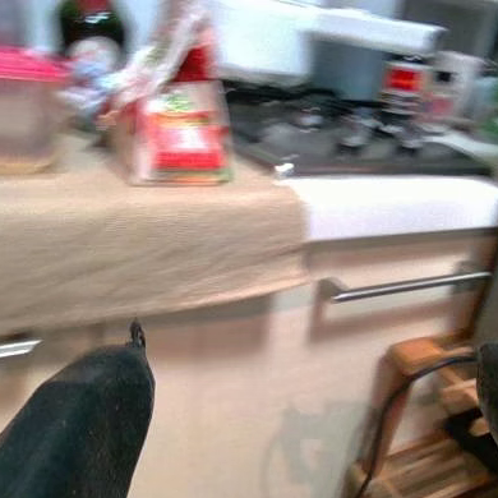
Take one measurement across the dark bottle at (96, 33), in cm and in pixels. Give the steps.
Actual span ~ 8.1 cm
Edge pixels: (61, 33), (125, 33)
Apparent span = 125 - 61 = 64 px
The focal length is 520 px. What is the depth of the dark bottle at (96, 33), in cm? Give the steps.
Distance from the camera = focal length * actual span / apparent span = 520 * 8.1 / 64 = 65.8 cm
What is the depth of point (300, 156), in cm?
46.2
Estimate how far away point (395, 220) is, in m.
0.446
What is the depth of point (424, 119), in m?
0.824
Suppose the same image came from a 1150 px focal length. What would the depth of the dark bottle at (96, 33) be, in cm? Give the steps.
Distance from the camera = focal length * actual span / apparent span = 1150 * 8.1 / 64 = 145.5 cm
